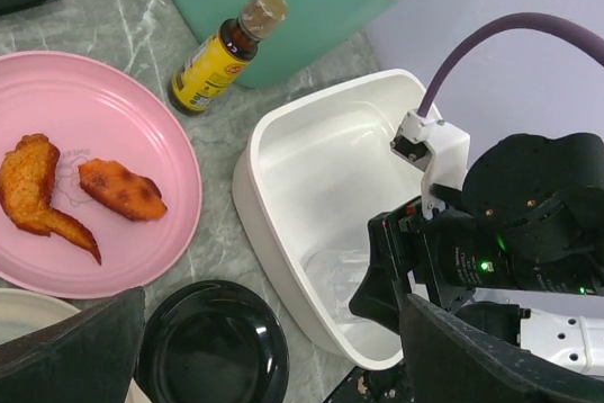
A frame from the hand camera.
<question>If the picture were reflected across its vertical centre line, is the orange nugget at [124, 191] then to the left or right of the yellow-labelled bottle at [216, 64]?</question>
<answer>right</answer>
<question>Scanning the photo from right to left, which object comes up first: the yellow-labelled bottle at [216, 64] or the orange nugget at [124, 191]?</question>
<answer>the yellow-labelled bottle</answer>
